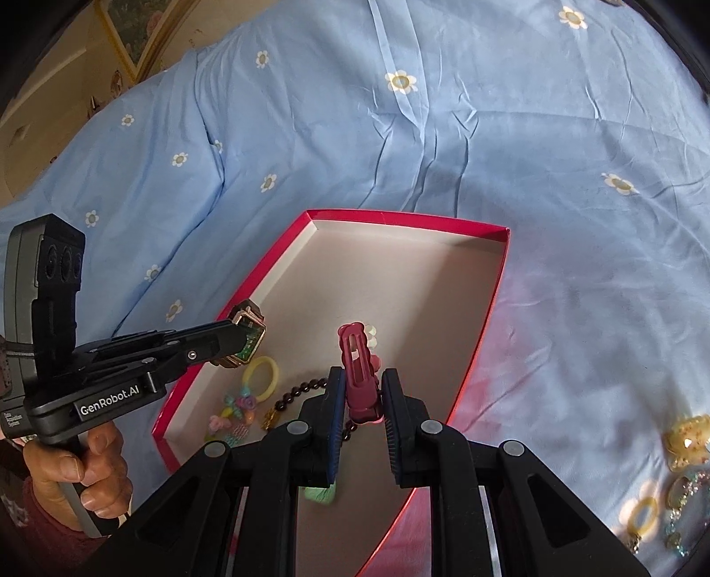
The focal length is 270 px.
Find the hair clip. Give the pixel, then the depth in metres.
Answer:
(357,373), 0.130 metres

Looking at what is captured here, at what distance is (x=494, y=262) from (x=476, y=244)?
22 millimetres

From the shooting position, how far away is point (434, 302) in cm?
19.3

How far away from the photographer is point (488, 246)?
0.196 meters

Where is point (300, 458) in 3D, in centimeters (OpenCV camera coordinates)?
(-1.8, 4.6, 7.1)

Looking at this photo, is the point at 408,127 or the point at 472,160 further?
the point at 408,127

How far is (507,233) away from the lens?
17.6 centimetres

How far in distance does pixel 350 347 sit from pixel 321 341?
73 mm

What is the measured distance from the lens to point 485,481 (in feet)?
0.212

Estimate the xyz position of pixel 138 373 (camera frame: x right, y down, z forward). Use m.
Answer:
(-0.093, 0.029, 0.083)

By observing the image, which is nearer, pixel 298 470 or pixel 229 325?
pixel 298 470

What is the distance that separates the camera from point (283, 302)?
9.87 inches

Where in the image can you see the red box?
[488,306]

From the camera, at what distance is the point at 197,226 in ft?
1.915

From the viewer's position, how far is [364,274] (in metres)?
0.234

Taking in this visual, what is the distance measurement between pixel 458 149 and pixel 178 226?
24.81 inches

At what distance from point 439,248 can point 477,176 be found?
0.119 meters

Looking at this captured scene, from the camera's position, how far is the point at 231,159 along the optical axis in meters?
0.580

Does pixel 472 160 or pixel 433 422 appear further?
pixel 472 160
